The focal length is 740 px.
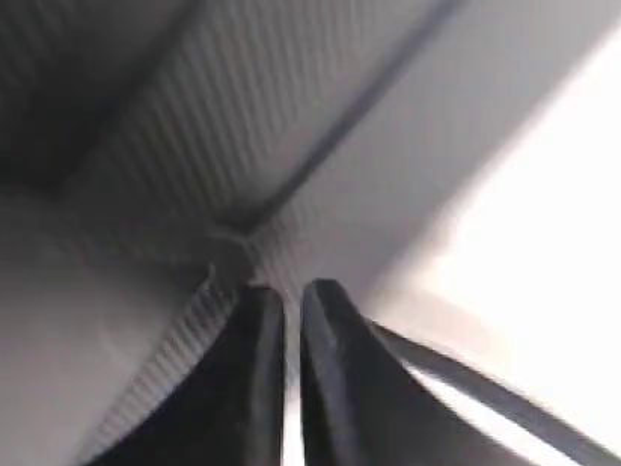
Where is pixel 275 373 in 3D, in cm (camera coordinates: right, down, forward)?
(-0.5, 1.8, 9.8)

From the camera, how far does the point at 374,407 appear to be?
0.08 metres

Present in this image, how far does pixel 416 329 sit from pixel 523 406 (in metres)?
0.03

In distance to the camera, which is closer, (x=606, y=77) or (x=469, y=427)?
(x=469, y=427)

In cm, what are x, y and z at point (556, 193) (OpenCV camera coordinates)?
(5.5, -0.9, 17.2)

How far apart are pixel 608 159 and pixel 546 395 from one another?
0.181ft

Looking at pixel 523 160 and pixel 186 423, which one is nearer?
pixel 186 423

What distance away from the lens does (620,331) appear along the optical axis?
17.3cm

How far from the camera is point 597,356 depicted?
17.5cm

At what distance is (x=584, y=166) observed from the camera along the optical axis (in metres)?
0.17

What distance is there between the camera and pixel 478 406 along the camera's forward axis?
18.1 cm

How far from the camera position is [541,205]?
6.83 inches

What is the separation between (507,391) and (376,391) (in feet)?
0.34

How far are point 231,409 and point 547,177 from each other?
115 mm

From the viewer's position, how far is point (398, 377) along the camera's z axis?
88 mm

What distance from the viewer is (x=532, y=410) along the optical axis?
17.8cm

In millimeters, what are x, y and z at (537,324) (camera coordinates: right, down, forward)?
(51, 21, 177)

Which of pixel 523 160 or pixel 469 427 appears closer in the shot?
pixel 469 427

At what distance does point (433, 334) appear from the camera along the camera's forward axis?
183mm

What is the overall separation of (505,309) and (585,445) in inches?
1.32

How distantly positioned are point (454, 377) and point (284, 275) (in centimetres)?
6.1
